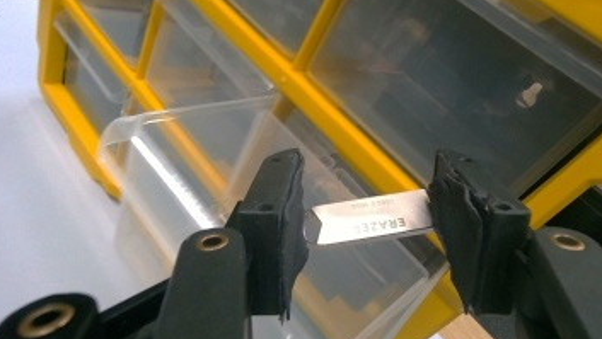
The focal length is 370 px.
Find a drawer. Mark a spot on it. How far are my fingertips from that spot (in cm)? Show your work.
Where the fingertips would meet: pixel (366, 176), depth ~ 11.2 cm
Drawer: pixel (456, 70), depth ~ 14.7 cm
Ahead = object depth - fingertip depth = 14.7 - 11.2 = 3.5 cm
Right of the fingertips ~ 3.9 cm
Down from the fingertips ~ -4.0 cm
Total distance = sqrt(ahead**2 + right**2 + down**2) = sqrt(3.5**2 + 3.9**2 + (-4.0)**2) = 6.6 cm
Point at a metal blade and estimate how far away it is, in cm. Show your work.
Position in the image: (381, 217)
Edges: (306, 229), (429, 210)
Span in pixels = sqrt((429 - 306)**2 + (229 - 210)**2) = 124 px
Physical span ~ 3.1 cm
Distance = focal length * physical span / span in pixels = 370 * 3.1 / 124 = 9.2 cm
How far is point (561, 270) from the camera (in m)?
0.059
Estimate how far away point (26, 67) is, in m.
0.389
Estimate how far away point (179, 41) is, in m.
0.242
